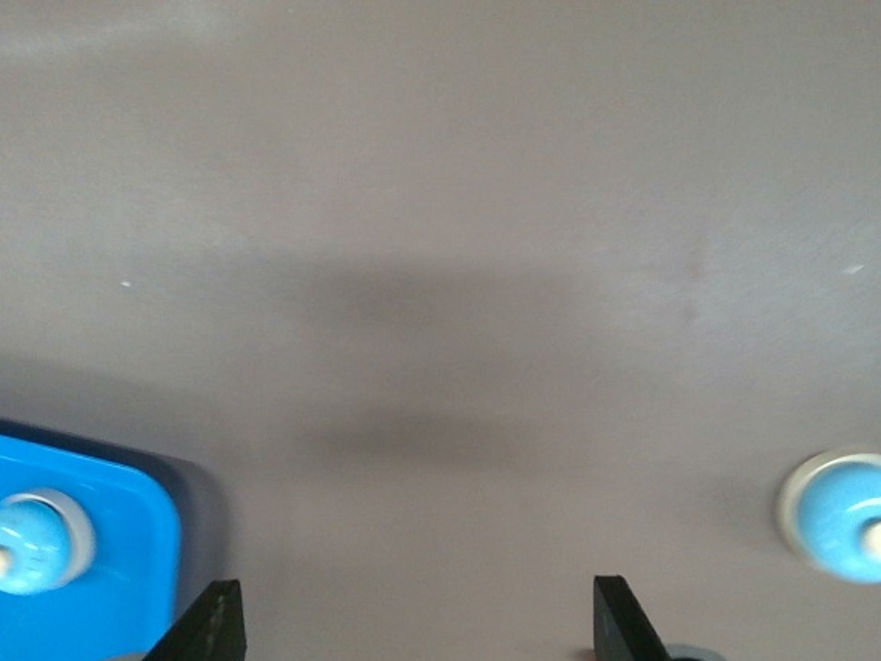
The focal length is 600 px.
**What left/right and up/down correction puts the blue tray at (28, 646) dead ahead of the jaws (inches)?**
Left by 11.1 inches, down by 6.2 inches

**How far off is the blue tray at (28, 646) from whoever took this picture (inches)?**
Roughly 16.0 inches

